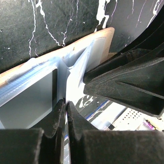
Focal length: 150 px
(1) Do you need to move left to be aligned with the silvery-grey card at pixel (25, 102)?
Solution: Yes
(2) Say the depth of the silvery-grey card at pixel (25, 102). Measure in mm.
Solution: 119 mm
